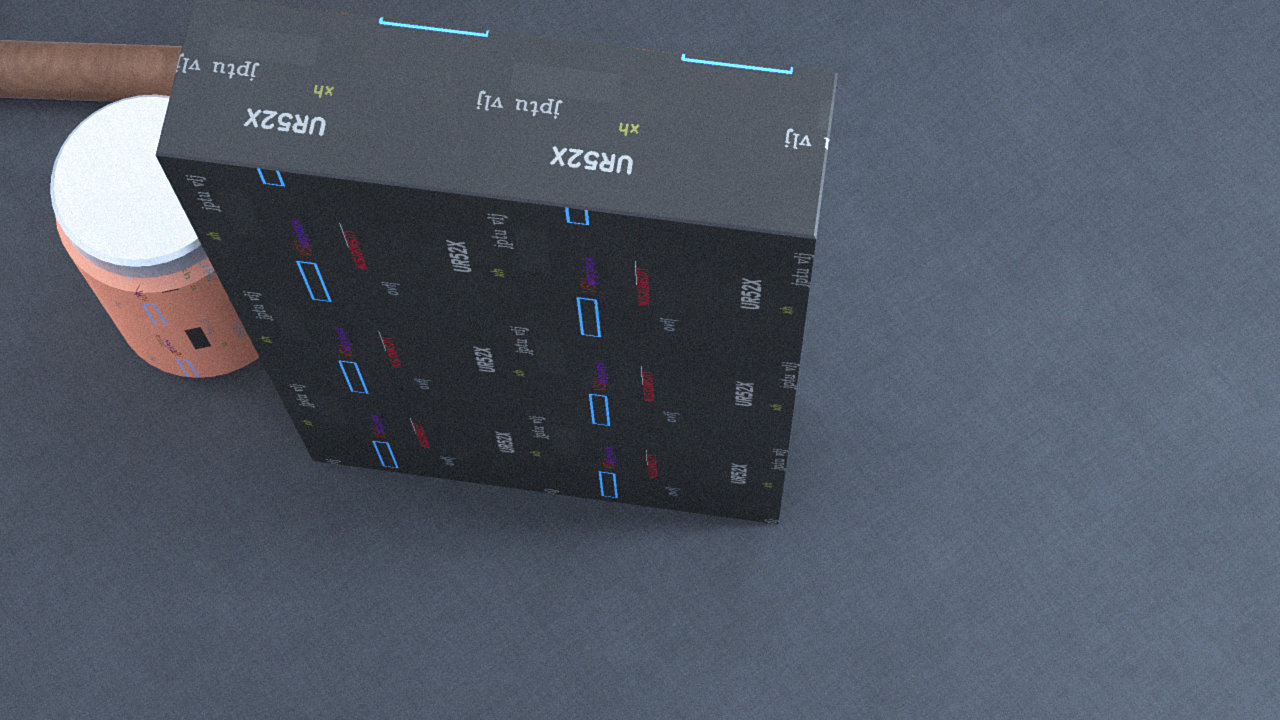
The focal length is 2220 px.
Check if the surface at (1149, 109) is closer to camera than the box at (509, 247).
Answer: no
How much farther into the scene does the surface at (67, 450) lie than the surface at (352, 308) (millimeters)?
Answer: 179 millimeters
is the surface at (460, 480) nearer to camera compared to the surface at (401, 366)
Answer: no
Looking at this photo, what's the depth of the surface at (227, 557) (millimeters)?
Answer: 901 millimeters
